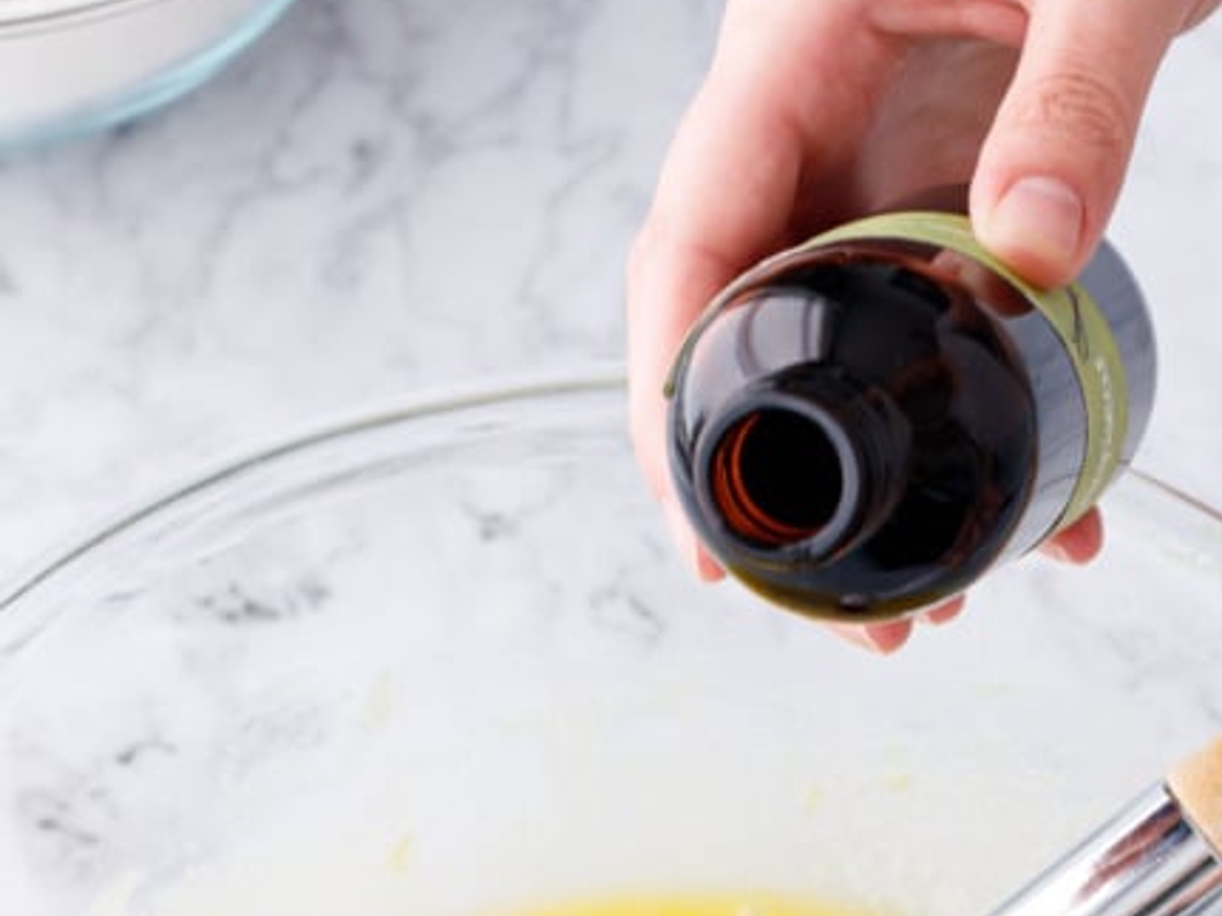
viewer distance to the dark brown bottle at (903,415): 69cm
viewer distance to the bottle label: 72cm
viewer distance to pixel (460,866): 92cm
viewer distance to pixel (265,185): 100cm
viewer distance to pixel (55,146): 100cm
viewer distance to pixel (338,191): 100cm
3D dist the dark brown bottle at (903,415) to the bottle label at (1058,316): 5cm
